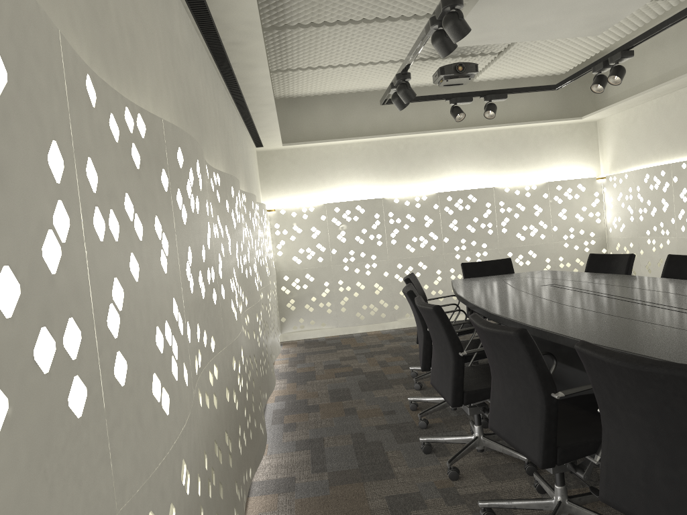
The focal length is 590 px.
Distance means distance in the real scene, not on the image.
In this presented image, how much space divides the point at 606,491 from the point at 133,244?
1.36 m

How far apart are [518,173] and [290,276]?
2.70m

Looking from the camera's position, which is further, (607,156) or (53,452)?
(607,156)

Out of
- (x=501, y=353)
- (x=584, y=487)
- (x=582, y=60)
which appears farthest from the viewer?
(x=582, y=60)

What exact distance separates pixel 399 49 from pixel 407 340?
265cm

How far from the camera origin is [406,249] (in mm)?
6230

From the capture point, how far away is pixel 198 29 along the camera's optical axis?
2.52 metres

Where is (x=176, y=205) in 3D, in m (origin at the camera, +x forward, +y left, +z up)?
(1.42, 0.40, 0.12)

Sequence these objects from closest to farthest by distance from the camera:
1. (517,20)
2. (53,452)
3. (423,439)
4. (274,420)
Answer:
(53,452) < (423,439) < (517,20) < (274,420)

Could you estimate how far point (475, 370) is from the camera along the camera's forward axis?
2827 mm

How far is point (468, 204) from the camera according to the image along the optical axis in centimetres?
626

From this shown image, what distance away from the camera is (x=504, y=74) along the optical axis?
231 inches

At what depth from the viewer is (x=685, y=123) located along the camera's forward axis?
5.06 meters

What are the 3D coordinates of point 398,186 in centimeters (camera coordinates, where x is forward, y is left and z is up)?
(636, -59, 76)

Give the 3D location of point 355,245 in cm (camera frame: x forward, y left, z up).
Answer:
(621, -13, 13)

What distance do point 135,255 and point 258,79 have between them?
2.59 metres

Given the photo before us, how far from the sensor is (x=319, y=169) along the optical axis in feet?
20.6

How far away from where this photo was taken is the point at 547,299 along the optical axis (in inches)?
120

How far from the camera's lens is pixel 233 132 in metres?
3.82

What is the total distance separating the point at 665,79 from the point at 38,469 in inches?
232

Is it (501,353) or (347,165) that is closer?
(501,353)

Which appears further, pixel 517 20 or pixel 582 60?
pixel 582 60

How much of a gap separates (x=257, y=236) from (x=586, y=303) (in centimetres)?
218
